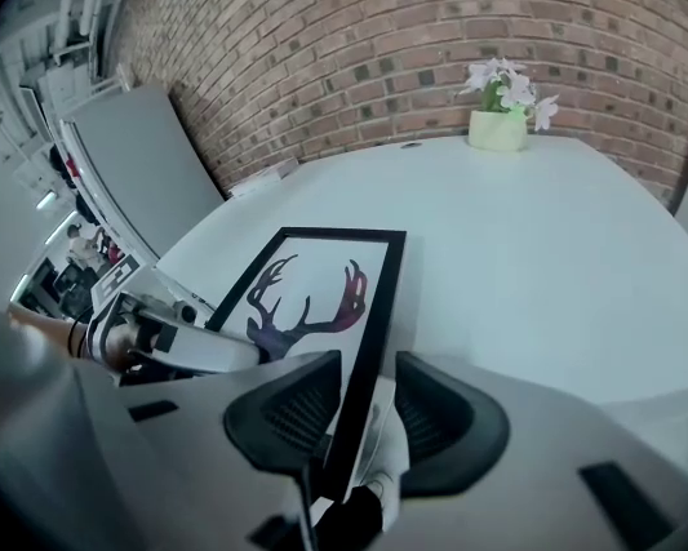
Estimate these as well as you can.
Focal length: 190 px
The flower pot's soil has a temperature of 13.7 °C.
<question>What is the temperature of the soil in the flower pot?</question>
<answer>13.7 °C</answer>
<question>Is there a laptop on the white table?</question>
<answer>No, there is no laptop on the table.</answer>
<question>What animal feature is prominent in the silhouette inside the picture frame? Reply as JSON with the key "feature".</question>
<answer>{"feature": "antlers"}</answer>
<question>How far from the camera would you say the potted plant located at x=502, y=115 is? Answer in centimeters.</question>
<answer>21</answer>
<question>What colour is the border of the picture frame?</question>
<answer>Black</answer>
